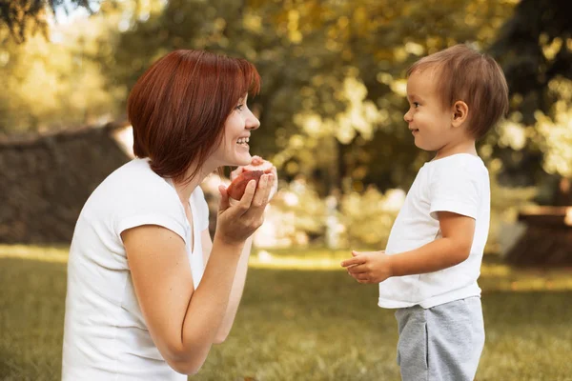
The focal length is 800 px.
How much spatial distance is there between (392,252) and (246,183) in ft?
2.77

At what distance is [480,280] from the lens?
38.0 ft

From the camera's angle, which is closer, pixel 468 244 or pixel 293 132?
pixel 468 244

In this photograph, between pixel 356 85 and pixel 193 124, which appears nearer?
pixel 193 124

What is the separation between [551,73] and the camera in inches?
325

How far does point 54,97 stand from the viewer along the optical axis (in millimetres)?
35125

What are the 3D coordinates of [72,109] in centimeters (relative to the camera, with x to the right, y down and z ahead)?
(-1025, -392, 3859)

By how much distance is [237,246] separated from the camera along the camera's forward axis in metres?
2.23

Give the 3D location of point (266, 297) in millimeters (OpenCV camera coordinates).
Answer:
(-225, 1234, 9234)

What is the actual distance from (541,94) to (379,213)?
10034mm

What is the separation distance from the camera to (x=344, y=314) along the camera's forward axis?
8172mm

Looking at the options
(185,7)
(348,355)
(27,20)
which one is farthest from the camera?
(185,7)

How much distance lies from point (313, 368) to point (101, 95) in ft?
114

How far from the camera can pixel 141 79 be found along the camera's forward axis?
2.35 meters

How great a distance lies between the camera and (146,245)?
2145 millimetres

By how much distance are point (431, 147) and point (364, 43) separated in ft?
31.8

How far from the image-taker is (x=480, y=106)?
2881 millimetres

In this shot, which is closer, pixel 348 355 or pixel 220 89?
pixel 220 89

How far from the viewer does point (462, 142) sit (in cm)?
292

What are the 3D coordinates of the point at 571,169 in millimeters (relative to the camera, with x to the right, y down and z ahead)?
(6303, -474, 17719)

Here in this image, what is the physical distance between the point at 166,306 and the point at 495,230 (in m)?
16.6

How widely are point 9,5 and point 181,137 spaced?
95.0 inches

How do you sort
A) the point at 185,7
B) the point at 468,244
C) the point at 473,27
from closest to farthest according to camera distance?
the point at 468,244 → the point at 473,27 → the point at 185,7
